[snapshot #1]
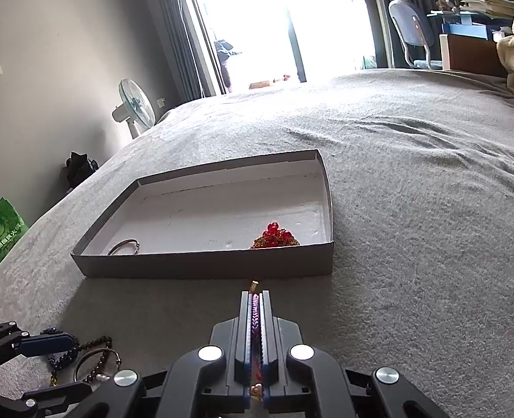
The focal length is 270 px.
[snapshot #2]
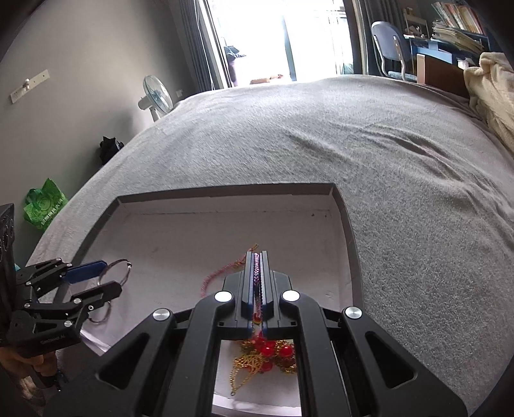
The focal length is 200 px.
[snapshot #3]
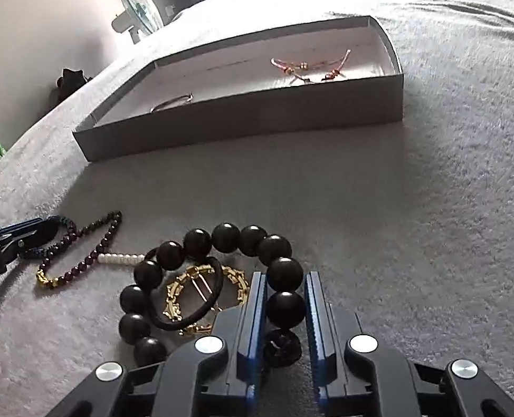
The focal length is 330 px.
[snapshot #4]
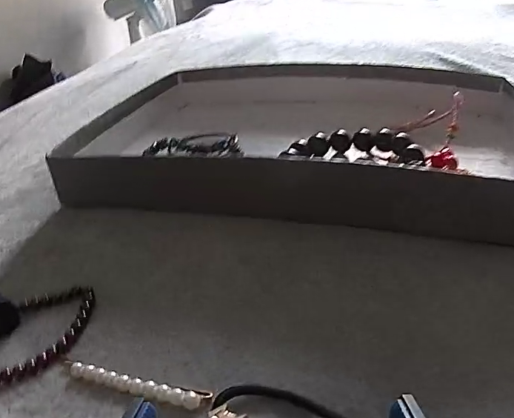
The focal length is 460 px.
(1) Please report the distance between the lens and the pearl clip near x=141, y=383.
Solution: 14.8 centimeters
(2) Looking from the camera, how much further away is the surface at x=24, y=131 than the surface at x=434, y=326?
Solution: 30.8 centimeters
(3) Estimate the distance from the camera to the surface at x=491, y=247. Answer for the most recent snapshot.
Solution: 19.5 centimeters
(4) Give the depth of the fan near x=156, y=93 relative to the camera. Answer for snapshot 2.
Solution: 129.9 centimeters
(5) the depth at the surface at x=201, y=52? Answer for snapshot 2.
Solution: 167.1 centimeters
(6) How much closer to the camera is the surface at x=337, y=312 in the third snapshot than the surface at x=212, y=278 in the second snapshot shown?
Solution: 7.7 centimeters
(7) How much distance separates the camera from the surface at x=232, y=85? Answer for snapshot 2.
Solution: 226.6 centimeters
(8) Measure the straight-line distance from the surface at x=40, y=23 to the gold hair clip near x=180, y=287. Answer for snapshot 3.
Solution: 184.9 centimeters
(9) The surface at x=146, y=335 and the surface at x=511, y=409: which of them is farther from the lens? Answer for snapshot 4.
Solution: the surface at x=146, y=335
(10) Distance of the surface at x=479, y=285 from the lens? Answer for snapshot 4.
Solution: 17.6 centimeters
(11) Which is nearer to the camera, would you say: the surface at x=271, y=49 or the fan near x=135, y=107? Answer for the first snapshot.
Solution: the fan near x=135, y=107
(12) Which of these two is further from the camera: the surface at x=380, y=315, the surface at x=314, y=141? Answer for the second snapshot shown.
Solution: the surface at x=314, y=141
